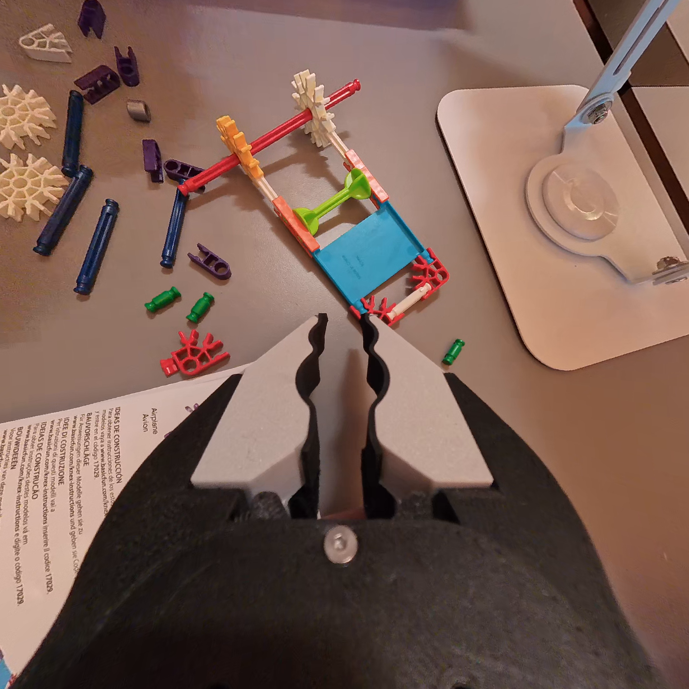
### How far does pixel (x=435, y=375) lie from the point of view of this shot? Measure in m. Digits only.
0.093

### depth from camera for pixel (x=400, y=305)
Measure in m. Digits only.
0.172

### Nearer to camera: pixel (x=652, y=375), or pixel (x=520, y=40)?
pixel (x=652, y=375)

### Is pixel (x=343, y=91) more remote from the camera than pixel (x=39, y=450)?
yes

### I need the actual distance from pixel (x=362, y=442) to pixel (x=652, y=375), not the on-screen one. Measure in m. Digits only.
0.212

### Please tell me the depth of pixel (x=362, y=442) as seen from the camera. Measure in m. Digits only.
0.160

